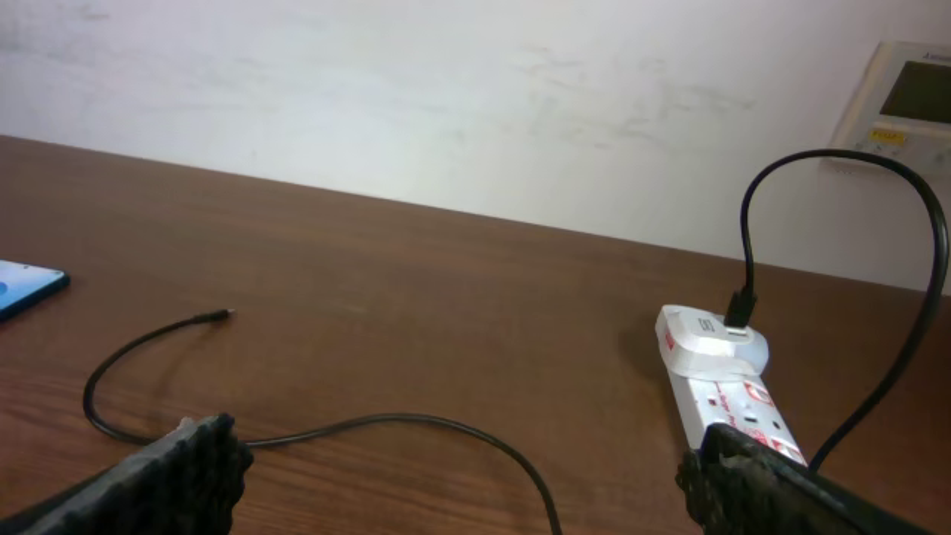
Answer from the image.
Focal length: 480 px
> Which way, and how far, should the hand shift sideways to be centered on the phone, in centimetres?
Roughly 34.8 centimetres to the left.
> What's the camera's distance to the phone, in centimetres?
Around 37.6 centimetres.
